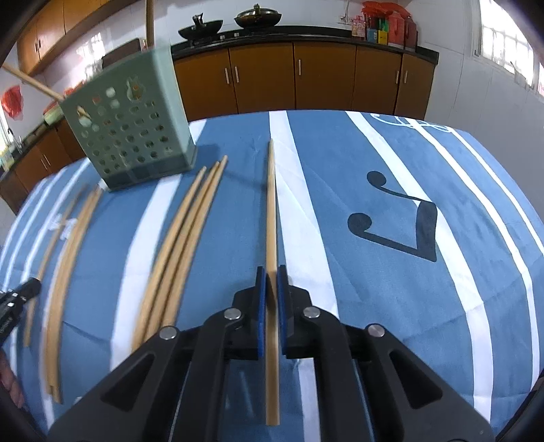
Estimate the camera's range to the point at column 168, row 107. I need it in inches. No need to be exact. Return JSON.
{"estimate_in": 6}
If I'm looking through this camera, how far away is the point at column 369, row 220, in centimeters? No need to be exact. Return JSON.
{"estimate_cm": 16}
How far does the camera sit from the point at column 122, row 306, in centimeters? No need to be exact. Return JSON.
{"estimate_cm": 12}
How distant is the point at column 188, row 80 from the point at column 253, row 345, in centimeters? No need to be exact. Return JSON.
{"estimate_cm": 137}
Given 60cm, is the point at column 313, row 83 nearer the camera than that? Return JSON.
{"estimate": false}
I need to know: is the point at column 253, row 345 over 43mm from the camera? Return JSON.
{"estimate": true}
